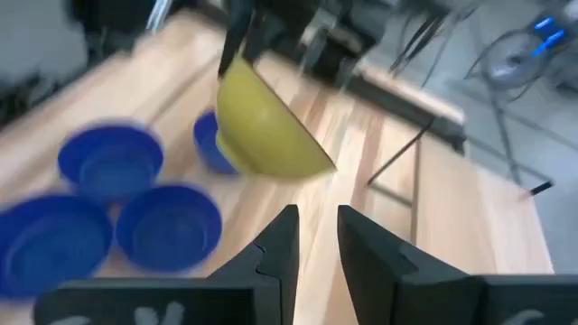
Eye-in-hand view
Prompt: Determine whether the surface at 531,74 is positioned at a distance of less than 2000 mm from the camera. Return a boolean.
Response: False

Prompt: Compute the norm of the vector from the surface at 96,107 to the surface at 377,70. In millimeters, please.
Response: 654 mm

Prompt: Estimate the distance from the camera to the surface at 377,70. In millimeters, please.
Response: 784 mm

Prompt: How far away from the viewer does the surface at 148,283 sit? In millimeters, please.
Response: 35 mm

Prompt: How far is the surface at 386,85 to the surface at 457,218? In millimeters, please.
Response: 475 mm

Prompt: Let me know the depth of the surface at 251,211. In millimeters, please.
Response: 433 mm

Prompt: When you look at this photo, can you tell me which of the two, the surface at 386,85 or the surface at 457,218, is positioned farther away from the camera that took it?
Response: The surface at 386,85

